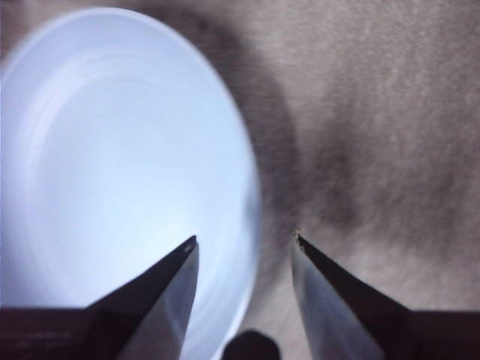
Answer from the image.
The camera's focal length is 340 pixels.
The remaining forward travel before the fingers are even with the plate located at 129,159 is 7.7 cm.
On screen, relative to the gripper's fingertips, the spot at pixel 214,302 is lower.
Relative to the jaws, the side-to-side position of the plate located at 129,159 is 6.6 cm to the left.
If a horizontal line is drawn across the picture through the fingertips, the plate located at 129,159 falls above it.
